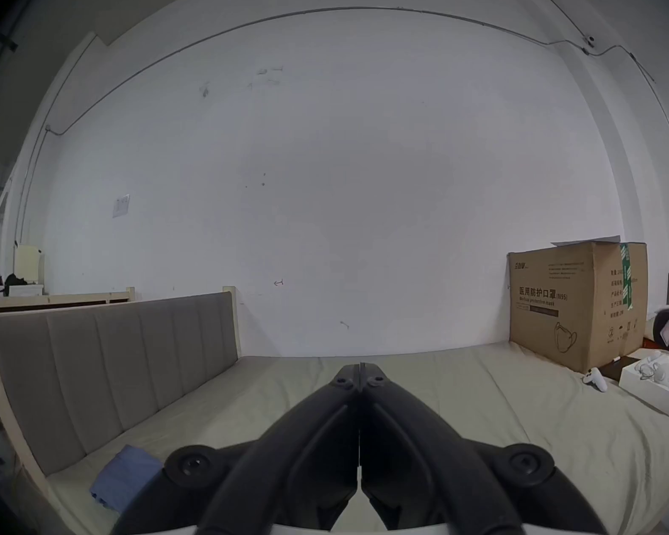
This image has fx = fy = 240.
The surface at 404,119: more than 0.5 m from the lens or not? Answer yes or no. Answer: Yes.
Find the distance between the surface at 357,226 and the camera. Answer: About 1.21 m.
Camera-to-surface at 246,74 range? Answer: About 1.33 m.
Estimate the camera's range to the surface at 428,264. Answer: About 1.17 m.
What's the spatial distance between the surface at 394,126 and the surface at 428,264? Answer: About 0.82 m.
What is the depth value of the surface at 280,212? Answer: About 1.26 m.
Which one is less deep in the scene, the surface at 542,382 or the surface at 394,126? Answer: The surface at 542,382.
